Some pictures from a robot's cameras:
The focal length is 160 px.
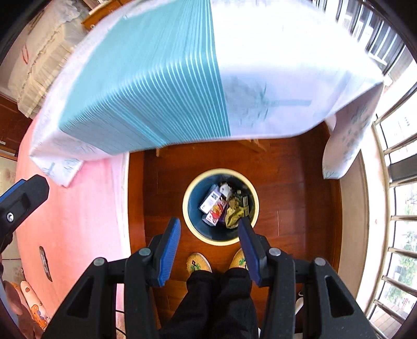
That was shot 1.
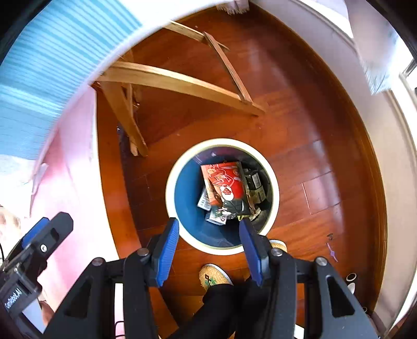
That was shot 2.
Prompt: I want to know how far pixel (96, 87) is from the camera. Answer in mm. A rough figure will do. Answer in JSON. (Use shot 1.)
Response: {"estimate_mm": 124}

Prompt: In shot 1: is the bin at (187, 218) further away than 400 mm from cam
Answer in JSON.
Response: {"estimate": true}

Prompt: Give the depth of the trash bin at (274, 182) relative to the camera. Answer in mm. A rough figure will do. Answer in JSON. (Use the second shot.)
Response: {"estimate_mm": 275}

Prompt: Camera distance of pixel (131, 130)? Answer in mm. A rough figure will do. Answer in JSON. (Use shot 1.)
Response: {"estimate_mm": 184}

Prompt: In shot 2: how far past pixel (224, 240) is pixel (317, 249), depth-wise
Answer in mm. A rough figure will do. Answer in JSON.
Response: {"estimate_mm": 77}

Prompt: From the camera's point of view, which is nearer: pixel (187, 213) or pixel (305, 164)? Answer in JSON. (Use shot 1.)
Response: {"estimate": "pixel (187, 213)"}

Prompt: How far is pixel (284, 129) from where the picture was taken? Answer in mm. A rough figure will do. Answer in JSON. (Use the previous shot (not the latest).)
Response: {"estimate_mm": 194}

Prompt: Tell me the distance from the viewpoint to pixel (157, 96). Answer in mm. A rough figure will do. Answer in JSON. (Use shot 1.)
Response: {"estimate_mm": 127}

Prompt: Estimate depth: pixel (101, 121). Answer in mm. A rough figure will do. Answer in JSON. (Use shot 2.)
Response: {"estimate_mm": 450}

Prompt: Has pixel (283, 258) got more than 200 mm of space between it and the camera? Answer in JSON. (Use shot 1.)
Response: {"estimate": false}

